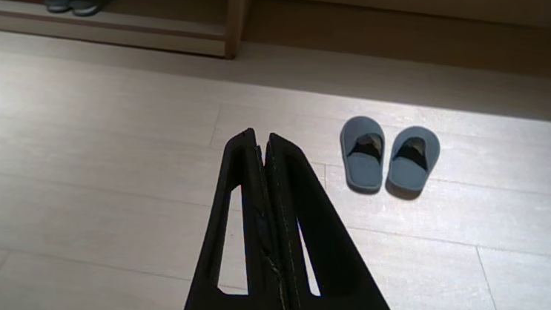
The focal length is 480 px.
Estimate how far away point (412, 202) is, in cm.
108.2
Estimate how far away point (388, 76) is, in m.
1.489
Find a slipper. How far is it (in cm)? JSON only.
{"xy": [363, 138], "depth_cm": 116.9}
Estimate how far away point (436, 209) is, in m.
1.070
